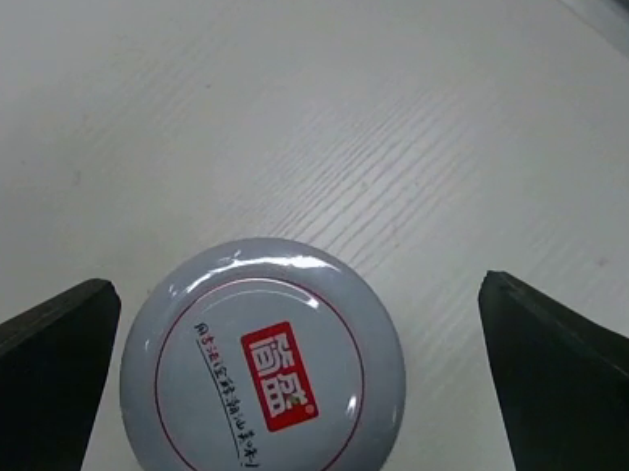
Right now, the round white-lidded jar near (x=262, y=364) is 2.3 centimeters from the gripper tips.
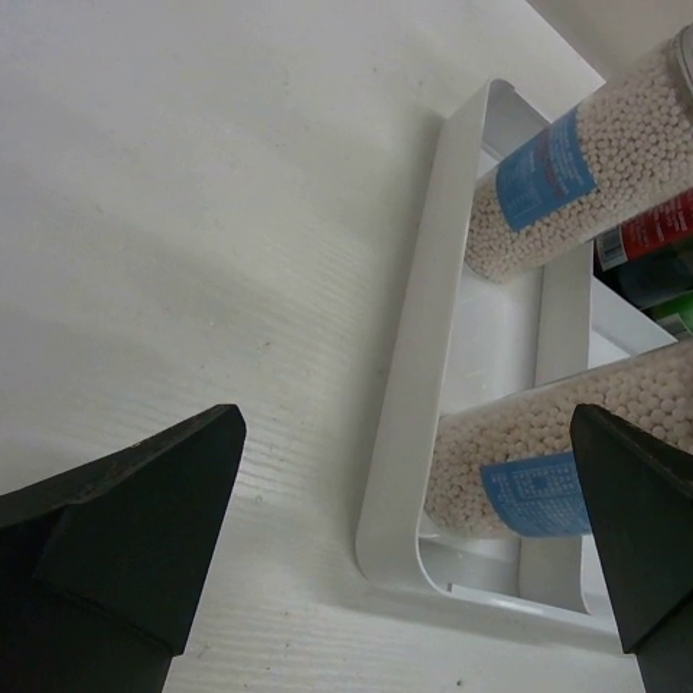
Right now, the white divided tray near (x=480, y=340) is 16.0 centimeters from the gripper tips.
